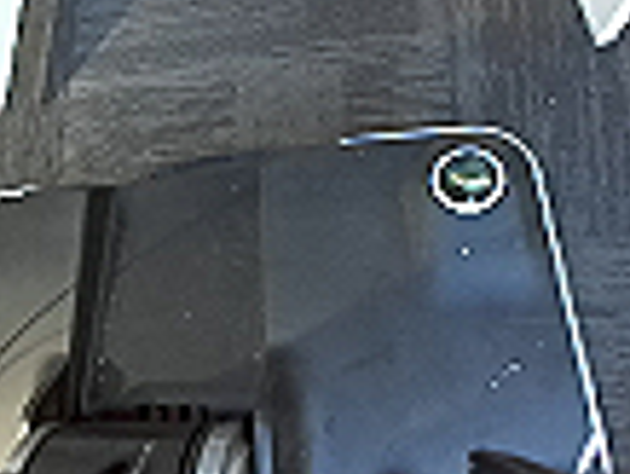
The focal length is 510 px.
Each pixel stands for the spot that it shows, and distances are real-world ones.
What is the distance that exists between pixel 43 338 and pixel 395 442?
337 mm

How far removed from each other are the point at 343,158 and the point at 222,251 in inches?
5.74

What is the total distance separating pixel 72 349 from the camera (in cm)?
45.9

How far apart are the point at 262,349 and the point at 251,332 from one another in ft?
0.066

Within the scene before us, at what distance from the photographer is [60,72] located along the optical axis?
841 millimetres

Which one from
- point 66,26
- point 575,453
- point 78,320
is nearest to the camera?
point 575,453

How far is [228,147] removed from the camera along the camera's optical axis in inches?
30.15

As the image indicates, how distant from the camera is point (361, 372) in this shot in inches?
16.23

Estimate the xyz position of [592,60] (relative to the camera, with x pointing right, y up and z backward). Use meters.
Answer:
(0.349, 0.226, -0.703)

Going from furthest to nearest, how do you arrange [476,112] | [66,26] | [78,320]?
[66,26]
[476,112]
[78,320]

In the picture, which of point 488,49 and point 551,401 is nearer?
point 551,401

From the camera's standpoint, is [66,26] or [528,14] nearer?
[528,14]

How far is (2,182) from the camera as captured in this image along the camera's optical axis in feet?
2.683

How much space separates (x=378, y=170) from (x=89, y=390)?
34.0cm

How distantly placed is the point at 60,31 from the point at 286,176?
2.177 feet

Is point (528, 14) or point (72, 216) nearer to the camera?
point (72, 216)

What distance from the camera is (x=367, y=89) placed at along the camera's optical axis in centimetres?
74.6

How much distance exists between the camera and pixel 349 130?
739 millimetres

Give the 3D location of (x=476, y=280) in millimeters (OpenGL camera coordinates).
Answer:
(124, -34, -419)

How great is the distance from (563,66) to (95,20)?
0.741 m

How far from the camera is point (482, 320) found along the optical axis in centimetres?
40.8

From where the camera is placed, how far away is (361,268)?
0.437m

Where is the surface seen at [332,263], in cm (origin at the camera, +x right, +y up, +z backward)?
(1.4, -2.2, -44.3)
